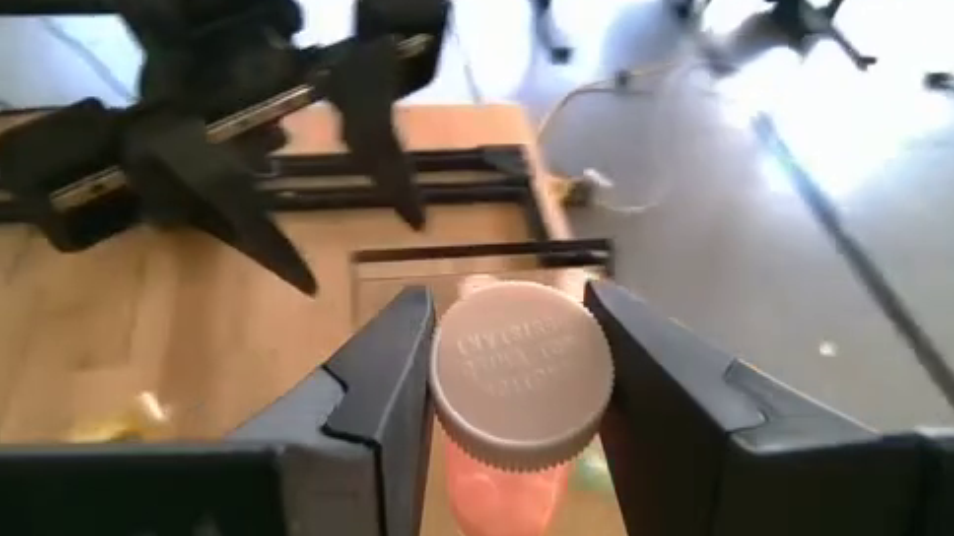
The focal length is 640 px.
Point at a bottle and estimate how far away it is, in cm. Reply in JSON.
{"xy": [523, 357], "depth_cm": 8.8}
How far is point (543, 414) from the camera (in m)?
0.082
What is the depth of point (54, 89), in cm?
87.1
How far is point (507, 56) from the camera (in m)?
2.472
